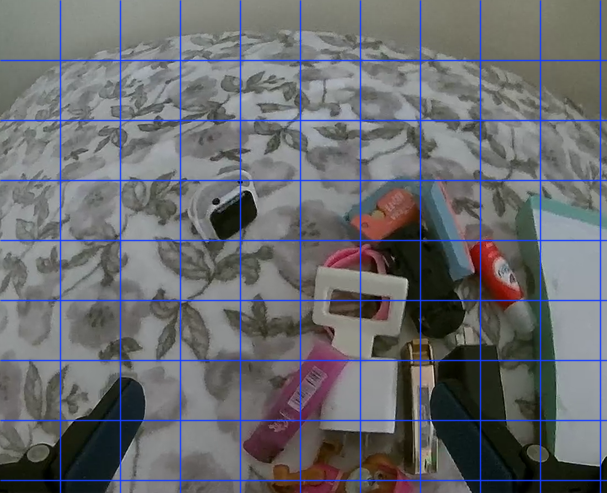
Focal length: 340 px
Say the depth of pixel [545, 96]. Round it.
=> Maybe 15 inches.
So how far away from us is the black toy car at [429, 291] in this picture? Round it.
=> Approximately 8 inches.
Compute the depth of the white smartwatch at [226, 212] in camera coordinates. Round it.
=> About 9 inches from the camera.
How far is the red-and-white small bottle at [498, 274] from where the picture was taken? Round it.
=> Estimated at 8 inches.
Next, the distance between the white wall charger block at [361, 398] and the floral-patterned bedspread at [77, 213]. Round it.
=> About 12 inches, straight-line.
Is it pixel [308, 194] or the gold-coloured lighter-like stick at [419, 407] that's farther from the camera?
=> The more distant is pixel [308, 194].
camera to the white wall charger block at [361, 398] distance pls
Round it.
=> The white wall charger block at [361, 398] sits about 6 inches away.
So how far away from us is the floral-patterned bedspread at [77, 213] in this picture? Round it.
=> Approximately 11 inches.
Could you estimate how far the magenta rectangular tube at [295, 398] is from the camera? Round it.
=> Its depth is about 6 inches.
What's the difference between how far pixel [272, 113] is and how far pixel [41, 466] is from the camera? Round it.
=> Roughly 11 inches.
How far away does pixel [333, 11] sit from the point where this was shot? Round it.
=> Somewhere near 17 inches.
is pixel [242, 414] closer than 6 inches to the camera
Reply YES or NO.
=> NO
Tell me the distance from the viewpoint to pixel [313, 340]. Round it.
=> Depth: 8 inches.
